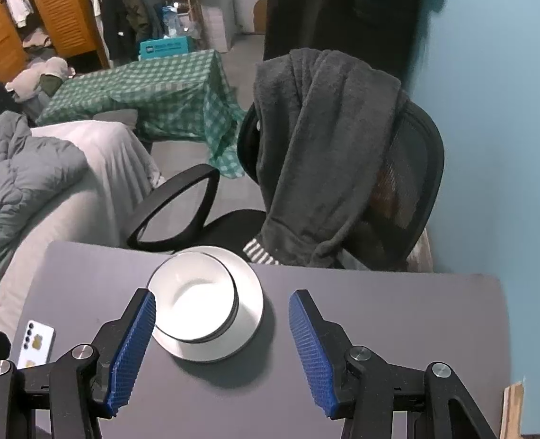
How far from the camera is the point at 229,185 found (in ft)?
4.719

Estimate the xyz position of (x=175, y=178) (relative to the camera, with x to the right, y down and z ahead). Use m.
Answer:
(-0.222, -0.097, 0.660)

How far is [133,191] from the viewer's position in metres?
1.199

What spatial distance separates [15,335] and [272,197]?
649 mm

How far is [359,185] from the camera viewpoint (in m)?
0.531

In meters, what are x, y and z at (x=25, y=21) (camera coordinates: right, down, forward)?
(-1.797, -1.592, 1.249)

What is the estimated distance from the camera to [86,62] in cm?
175.2

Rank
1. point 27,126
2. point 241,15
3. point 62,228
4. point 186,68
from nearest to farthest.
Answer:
point 62,228
point 27,126
point 186,68
point 241,15

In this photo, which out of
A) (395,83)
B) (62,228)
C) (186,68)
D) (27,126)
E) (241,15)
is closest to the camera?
(395,83)

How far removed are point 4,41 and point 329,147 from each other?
103.72 inches

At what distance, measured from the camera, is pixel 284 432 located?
332mm

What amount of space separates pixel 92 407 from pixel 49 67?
2245mm

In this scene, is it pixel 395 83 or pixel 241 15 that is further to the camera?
pixel 241 15

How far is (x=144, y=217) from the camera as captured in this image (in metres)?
0.598

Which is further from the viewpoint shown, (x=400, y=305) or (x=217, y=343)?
(x=400, y=305)

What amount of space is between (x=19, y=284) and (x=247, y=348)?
2.656ft

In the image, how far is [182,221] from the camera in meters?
1.275

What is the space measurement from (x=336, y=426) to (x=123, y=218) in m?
1.121

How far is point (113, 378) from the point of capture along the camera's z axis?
0.219 feet

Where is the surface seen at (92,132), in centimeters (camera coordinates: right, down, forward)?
(-74.0, -37.7, 103.2)

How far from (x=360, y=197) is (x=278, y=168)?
0.631ft

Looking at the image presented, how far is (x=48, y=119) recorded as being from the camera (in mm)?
1337

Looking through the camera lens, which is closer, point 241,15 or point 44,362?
point 44,362
